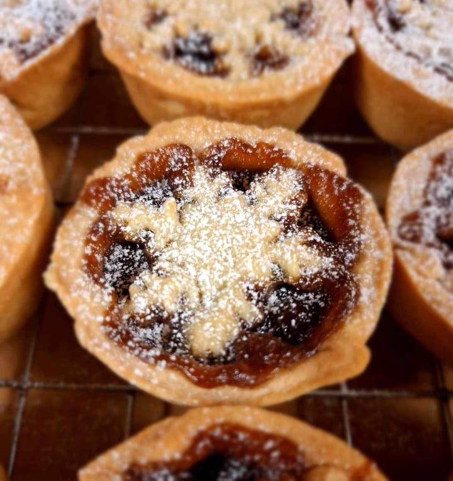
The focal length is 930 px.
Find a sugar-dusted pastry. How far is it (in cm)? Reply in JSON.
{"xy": [224, 263], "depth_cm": 19.5}
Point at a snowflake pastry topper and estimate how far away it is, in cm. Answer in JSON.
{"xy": [218, 251], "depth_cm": 19.6}
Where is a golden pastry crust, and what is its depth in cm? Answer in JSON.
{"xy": [173, 381], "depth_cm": 18.3}
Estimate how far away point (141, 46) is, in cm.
23.0
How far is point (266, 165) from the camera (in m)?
0.20
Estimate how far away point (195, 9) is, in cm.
23.7
